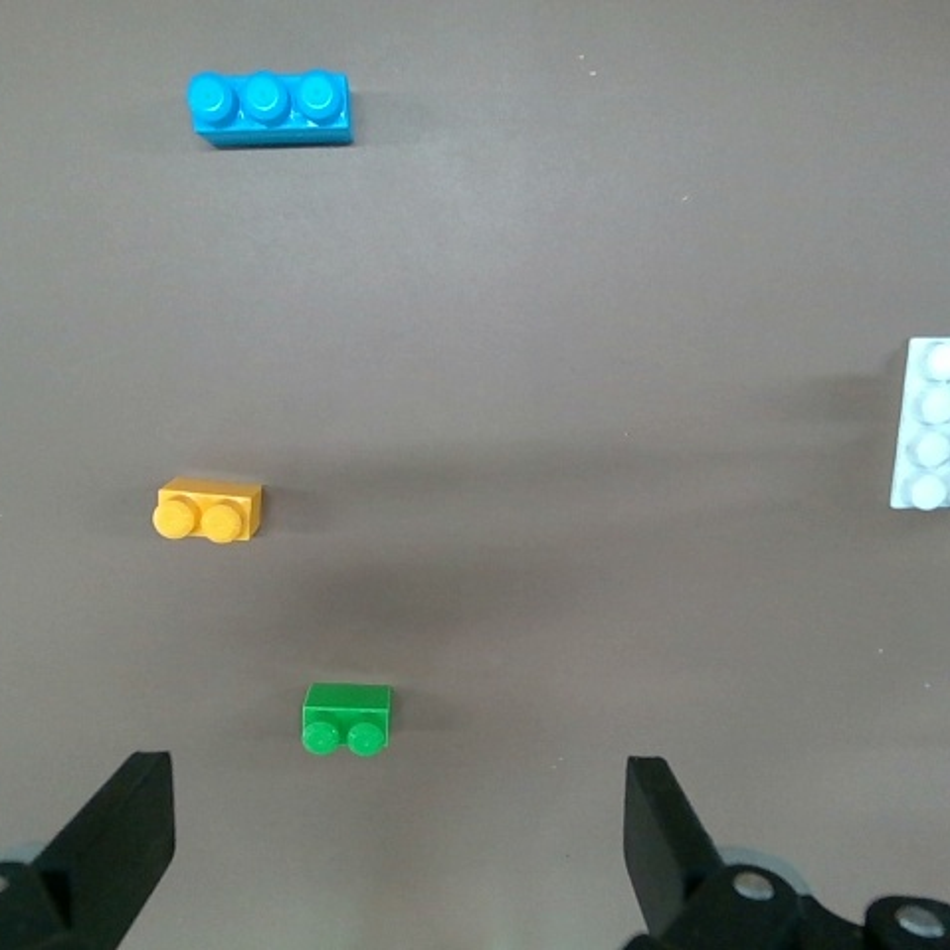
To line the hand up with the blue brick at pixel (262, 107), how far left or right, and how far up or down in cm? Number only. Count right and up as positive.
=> [-10.3, +25.9]
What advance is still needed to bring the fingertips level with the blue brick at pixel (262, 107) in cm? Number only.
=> 31.2
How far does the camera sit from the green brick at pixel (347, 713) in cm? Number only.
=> 55.9
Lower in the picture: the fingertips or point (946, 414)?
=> the fingertips
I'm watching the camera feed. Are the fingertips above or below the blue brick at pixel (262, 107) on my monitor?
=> below
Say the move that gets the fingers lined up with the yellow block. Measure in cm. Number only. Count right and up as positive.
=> [-14.5, +1.2]
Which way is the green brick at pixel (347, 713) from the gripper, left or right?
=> left
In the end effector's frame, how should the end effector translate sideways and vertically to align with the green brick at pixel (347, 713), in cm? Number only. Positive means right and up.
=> [-6.6, -14.0]
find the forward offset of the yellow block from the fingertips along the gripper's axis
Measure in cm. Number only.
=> 34.9
